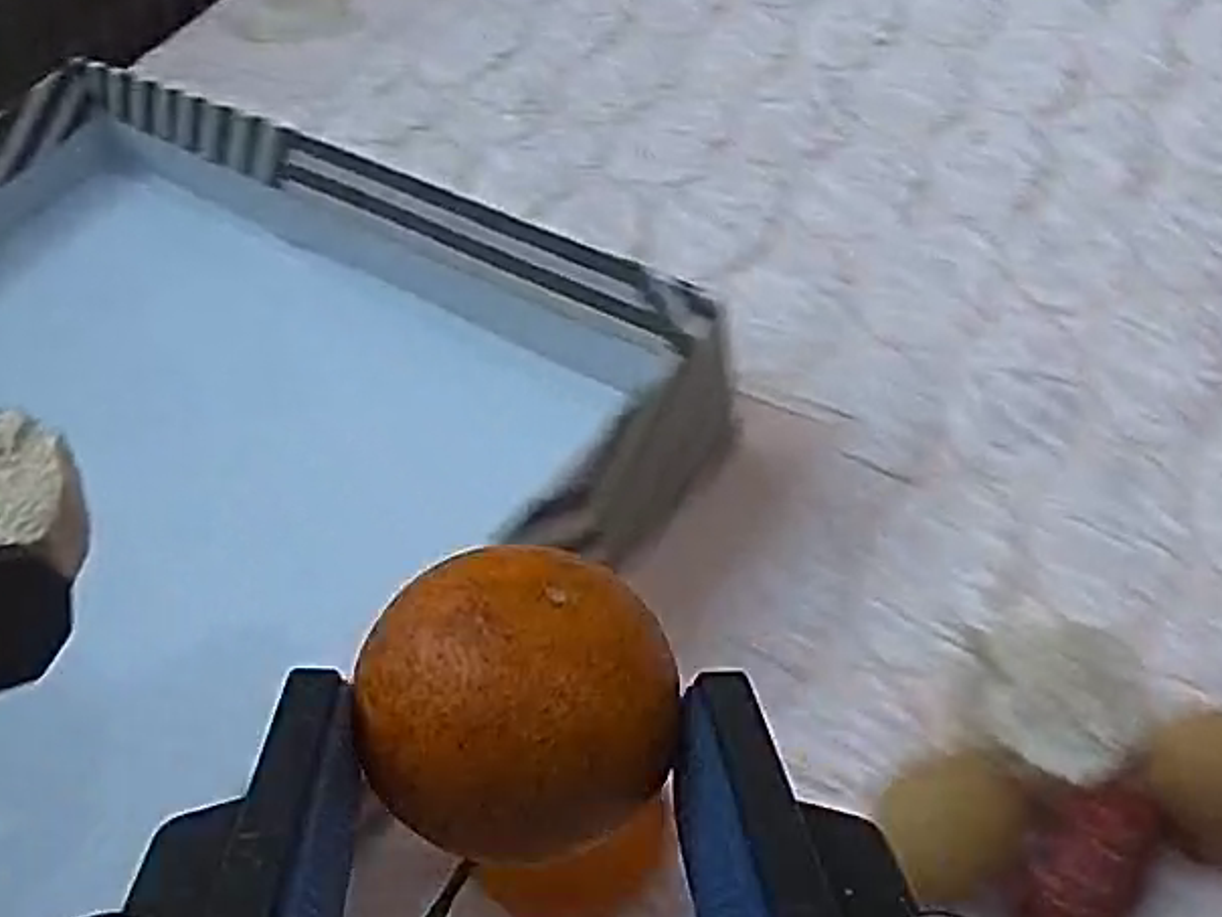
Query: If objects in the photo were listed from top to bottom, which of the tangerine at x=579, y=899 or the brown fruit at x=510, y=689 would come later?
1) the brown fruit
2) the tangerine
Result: 2
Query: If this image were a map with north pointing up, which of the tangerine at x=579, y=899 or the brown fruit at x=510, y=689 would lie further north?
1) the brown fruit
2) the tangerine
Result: 1
